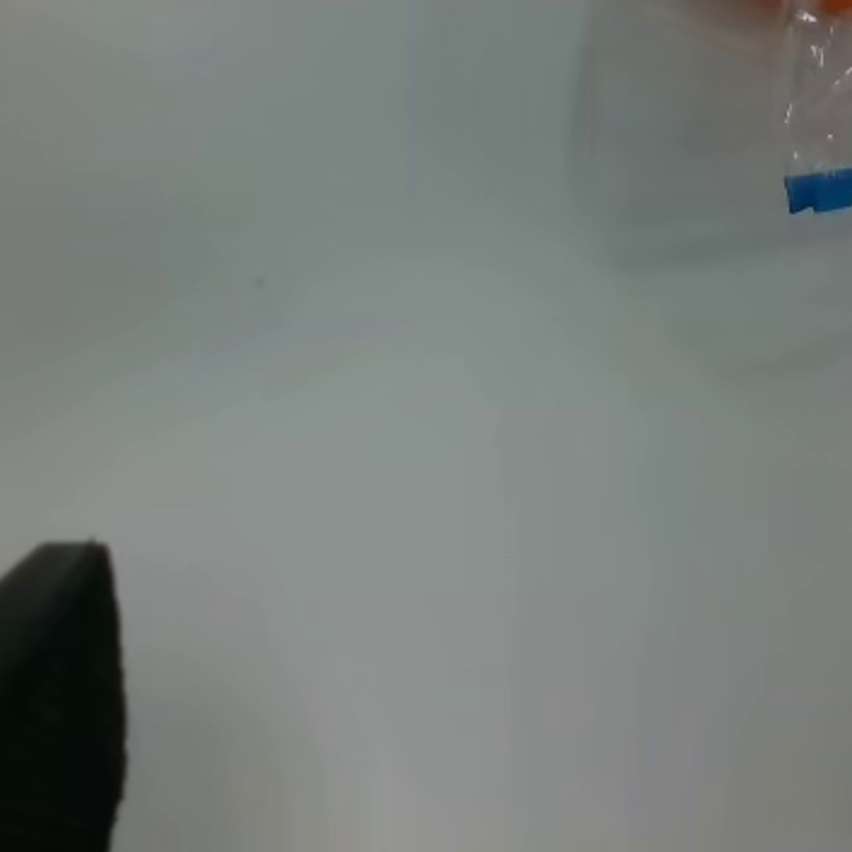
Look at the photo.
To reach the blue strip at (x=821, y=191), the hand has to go right.
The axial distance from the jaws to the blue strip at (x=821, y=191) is 33.0 cm.
